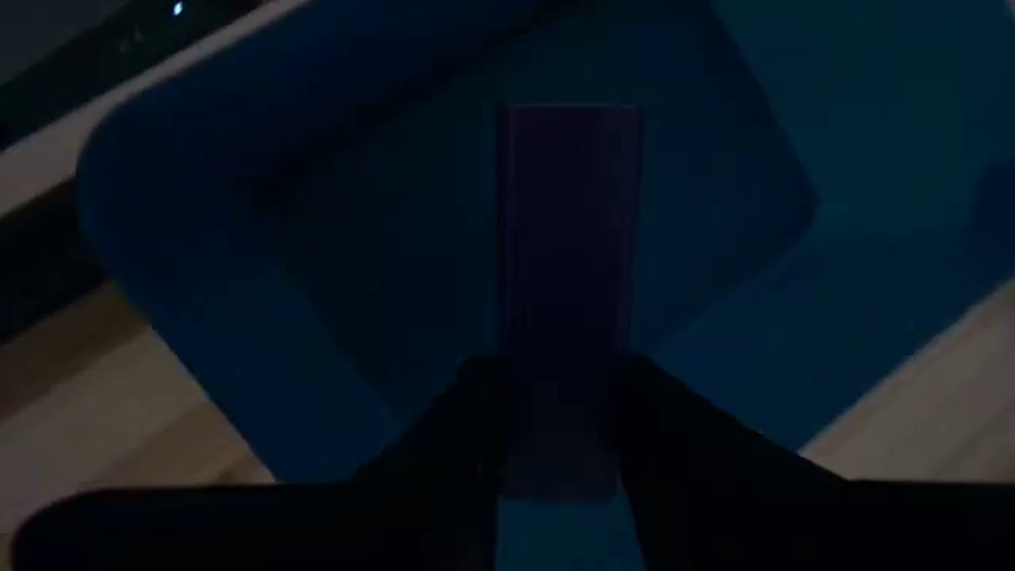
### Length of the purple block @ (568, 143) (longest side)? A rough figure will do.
approx. 3 inches

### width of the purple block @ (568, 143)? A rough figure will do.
approx. 1 inch

